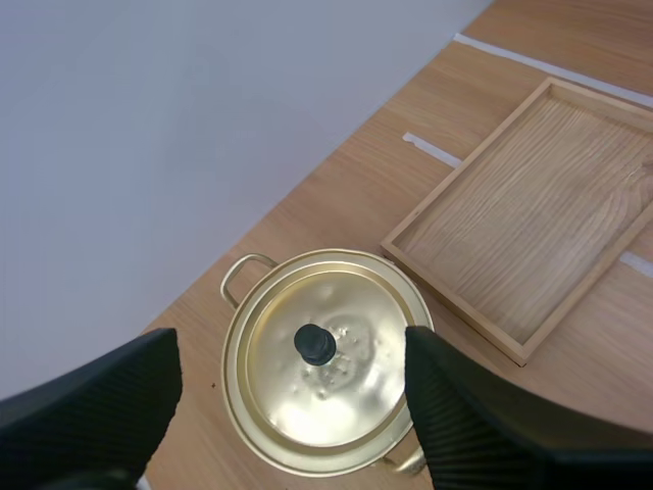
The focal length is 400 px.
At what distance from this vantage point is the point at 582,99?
0.397 metres

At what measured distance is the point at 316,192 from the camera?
1.530 ft

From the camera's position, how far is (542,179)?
381 millimetres

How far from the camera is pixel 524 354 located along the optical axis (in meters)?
0.302

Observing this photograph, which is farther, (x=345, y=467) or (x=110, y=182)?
(x=110, y=182)

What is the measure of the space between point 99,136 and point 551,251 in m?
0.382

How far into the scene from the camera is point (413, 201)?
0.422 m

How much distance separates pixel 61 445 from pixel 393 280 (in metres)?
0.255

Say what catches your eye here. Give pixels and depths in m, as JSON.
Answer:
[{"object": "lid", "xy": [346, 389], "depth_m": 0.281}, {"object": "knob", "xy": [314, 344], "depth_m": 0.274}, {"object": "pot", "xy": [251, 393], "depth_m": 0.304}, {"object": "tray", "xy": [531, 214], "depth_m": 0.368}]

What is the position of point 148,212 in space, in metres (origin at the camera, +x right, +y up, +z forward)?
(-0.171, 0.029, 0.365)

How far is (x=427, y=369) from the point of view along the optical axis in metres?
0.095

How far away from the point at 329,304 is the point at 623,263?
252mm

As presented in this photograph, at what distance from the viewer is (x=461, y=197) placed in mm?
397

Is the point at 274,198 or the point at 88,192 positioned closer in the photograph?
the point at 88,192

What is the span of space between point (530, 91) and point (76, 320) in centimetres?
53.3

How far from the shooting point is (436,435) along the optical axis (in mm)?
90

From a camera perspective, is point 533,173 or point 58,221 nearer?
point 58,221

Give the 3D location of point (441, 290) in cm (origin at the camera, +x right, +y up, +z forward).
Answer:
(9.3, -4.0, 34.4)
